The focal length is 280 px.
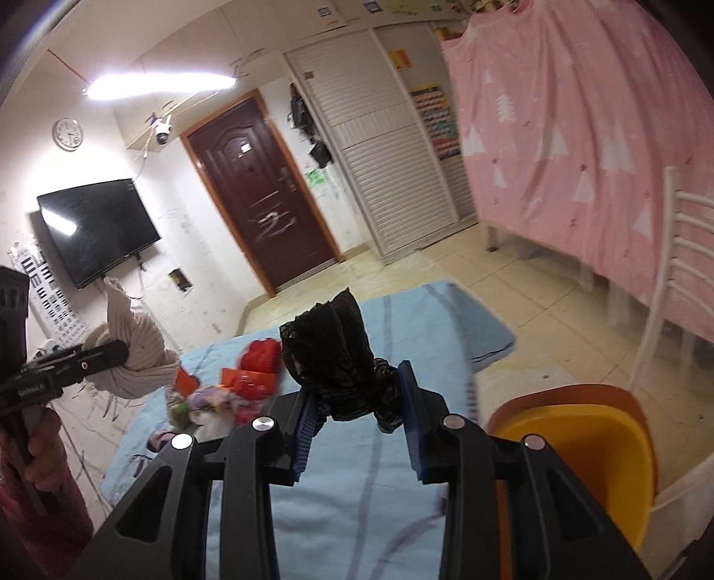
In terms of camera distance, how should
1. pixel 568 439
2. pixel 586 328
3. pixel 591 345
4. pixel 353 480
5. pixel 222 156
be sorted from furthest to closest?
1. pixel 222 156
2. pixel 586 328
3. pixel 591 345
4. pixel 568 439
5. pixel 353 480

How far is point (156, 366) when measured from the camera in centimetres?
16.7

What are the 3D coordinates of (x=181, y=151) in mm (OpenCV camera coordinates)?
(-1762, -1529, 1985)

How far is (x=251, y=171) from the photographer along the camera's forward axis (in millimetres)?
2327

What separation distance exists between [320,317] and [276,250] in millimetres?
2809

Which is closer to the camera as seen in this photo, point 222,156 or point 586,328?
point 586,328

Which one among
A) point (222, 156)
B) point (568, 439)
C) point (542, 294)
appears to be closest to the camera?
point (568, 439)

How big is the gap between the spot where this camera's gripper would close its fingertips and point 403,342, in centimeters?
16.7

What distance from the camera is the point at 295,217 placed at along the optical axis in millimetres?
2611

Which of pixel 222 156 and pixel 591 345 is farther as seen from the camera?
pixel 222 156

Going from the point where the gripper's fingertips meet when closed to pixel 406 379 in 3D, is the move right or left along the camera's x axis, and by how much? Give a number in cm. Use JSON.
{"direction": "right", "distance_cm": 1.8}

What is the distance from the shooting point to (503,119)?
105.3 cm

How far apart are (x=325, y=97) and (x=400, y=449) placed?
2223 mm

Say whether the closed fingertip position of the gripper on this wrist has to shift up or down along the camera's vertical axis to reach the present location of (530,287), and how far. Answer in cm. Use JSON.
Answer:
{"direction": "up", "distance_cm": 13.0}

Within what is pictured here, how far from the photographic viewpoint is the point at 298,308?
7.807 ft

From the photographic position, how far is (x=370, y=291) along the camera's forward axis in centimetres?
207.7

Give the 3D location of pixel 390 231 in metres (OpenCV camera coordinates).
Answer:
(0.268, -0.609, 2.214)

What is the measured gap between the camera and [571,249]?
985 millimetres

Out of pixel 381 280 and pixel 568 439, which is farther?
pixel 381 280

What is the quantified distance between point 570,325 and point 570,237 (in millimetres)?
410

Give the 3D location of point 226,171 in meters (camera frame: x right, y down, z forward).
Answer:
(-1.309, -1.311, 2.253)

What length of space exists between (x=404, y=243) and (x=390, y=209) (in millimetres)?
328

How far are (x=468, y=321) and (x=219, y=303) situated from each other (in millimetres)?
2388

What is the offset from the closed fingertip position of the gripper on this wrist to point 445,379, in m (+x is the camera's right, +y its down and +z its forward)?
(0.075, 0.029, 0.097)

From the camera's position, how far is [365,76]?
5.209 feet

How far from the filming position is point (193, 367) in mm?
459

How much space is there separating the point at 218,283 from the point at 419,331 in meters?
2.589
